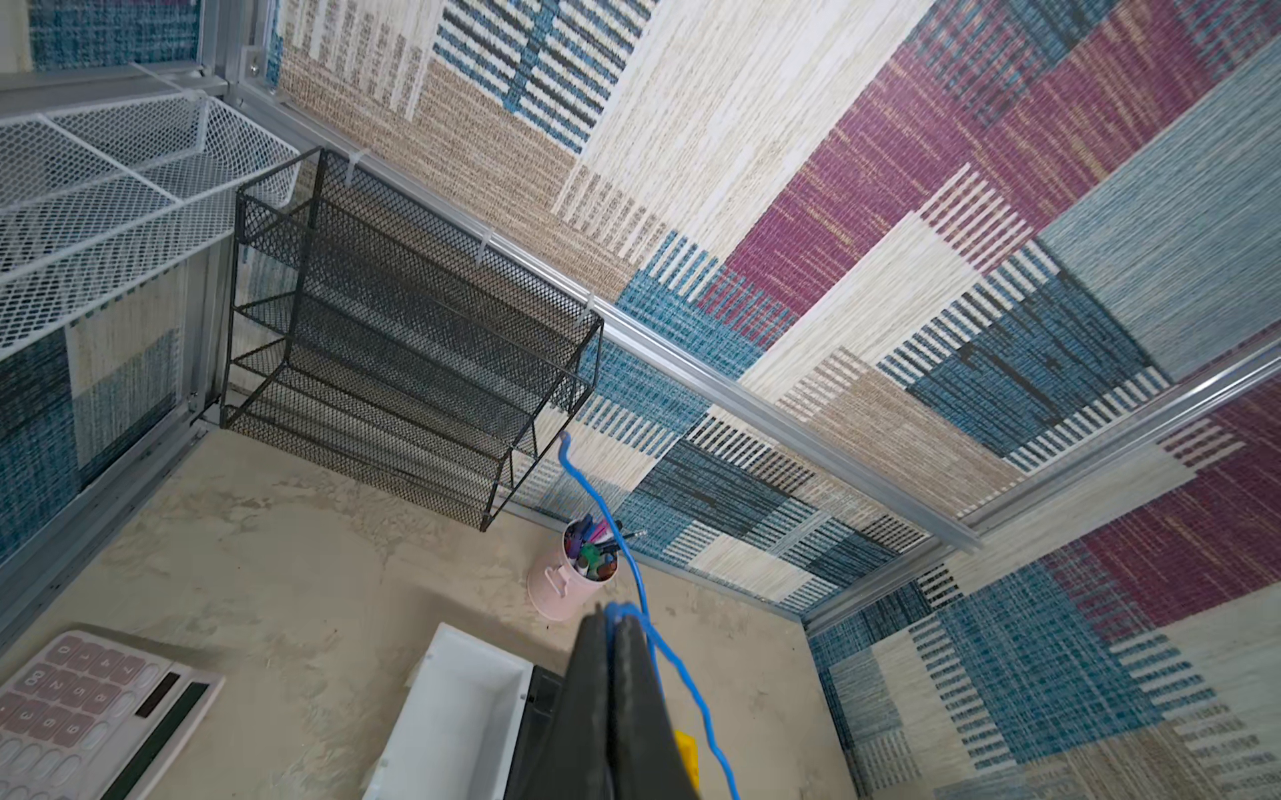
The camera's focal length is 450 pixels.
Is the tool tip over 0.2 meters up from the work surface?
Yep.
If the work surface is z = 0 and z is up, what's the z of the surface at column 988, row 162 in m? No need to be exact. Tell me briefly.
It's 0.73 meters up.
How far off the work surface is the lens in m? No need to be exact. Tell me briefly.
The camera is at 0.61 meters.
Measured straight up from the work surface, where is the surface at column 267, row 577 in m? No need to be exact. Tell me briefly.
It's 0.00 meters up.
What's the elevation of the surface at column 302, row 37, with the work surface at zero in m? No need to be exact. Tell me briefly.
Its height is 0.45 meters.
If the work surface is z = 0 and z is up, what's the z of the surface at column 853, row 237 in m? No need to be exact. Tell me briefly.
It's 0.61 meters up.
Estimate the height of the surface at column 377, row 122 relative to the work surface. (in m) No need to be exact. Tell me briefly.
Its height is 0.42 meters.
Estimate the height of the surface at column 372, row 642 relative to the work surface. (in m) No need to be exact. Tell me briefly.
Its height is 0.00 meters.
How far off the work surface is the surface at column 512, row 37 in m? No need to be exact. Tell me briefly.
Its height is 0.56 meters.
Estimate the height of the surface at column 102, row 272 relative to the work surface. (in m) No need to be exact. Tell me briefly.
Its height is 0.35 meters.
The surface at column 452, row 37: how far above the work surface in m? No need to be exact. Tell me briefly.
It's 0.53 meters up.
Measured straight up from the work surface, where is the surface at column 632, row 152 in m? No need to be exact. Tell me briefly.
It's 0.54 meters up.
